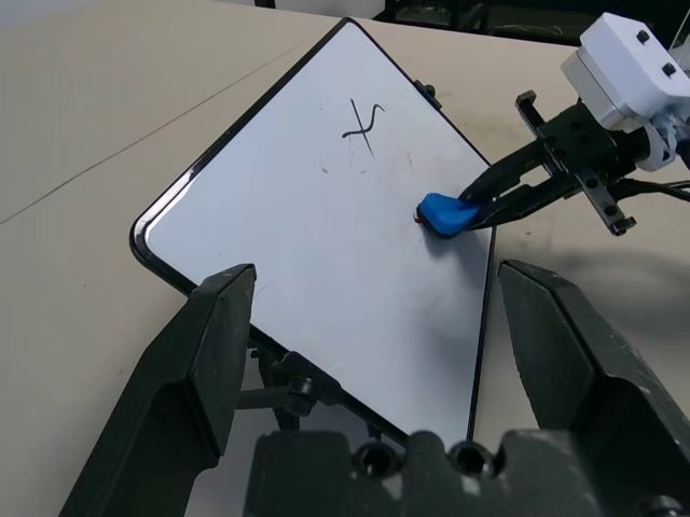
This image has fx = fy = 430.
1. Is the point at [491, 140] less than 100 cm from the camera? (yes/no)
yes
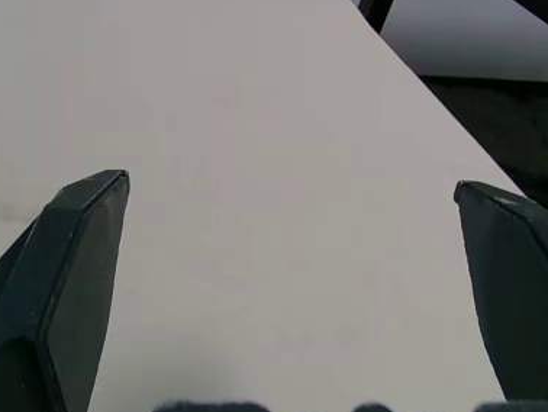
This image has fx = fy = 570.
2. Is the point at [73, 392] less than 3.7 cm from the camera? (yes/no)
no
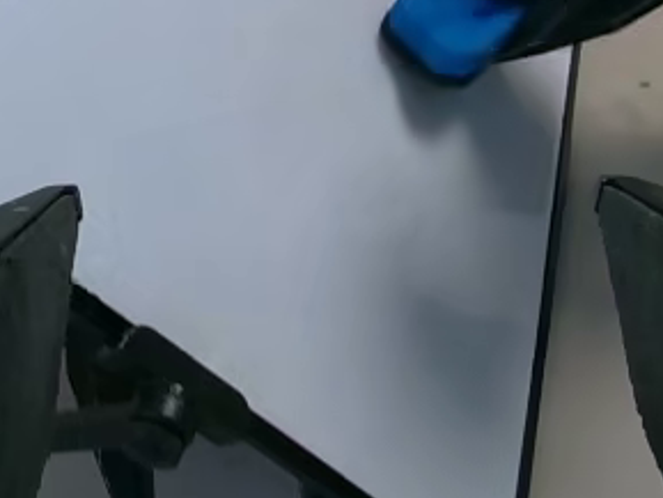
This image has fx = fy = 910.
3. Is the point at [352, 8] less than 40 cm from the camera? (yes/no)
yes
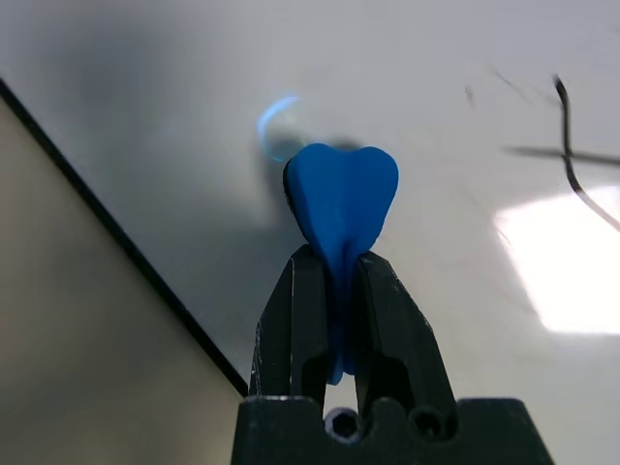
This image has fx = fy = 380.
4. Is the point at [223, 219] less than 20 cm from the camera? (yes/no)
yes
